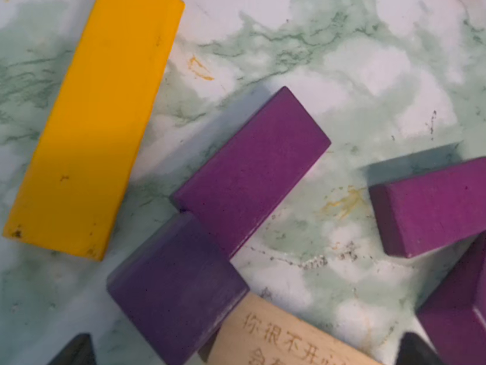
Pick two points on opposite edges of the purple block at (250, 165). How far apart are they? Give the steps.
Real size ~ 2.9 cm
Opposite edges: (227, 142), (283, 198)
Apparent size = sqrt((283 - 227)**2 + (198 - 142)**2) = 79 px
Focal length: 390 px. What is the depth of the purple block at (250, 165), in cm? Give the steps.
Depth = focal length * real size / apparent size = 390 * 2.9 / 79 = 14.3 cm
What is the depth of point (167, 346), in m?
0.11
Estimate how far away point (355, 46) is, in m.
0.19
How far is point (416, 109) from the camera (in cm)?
19.3
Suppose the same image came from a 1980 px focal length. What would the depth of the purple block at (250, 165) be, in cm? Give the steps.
Depth = focal length * real size / apparent size = 1980 * 2.9 / 79 = 72.7 cm
